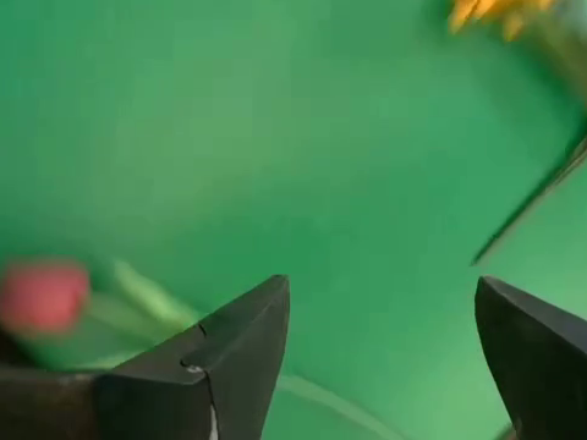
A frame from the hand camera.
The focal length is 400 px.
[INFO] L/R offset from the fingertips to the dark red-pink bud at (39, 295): 17.3 centimetres left.
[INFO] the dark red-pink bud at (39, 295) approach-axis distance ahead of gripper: 9.3 centimetres.
